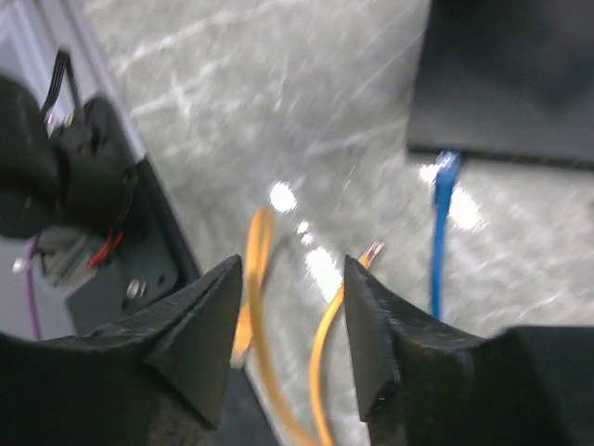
Point <526, 204> vs point <180, 232>, which is nearer the lens?
(A) point <526, 204>
(B) point <180, 232>
(A)

How far apart are point <298, 302> and point <412, 310> in real space, point to point?
(A) 6.7 in
(B) 10.0 in
(C) 4.4 in
(A)

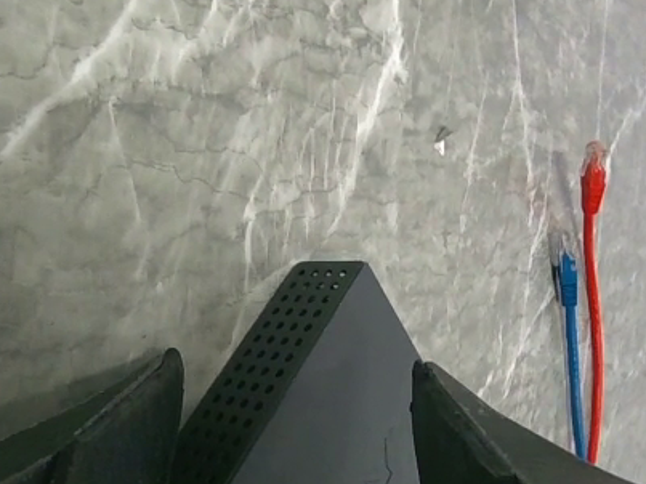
Point <18, 161> vs point <462, 363>, which is nearer the lens?
(A) point <462, 363>
(B) point <18, 161>
(B)

How far apart are point <18, 161> and point <451, 141> in real space, point to point?
(A) 4.4 in
(B) 7.1 in
(B)

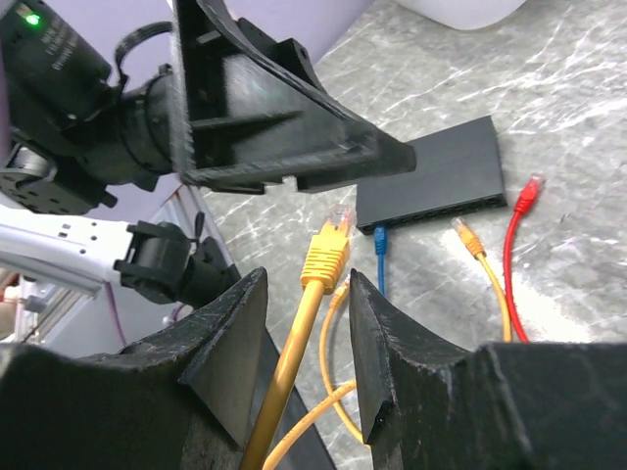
Point <338, 157> vs point <518, 188>, which is nearer the lens?
(A) point <338, 157>
(B) point <518, 188>
(A)

How far apart are point <487, 218> and point <400, 20> in real space, point to point?
(A) 15.6 in
(B) 8.9 in
(A)

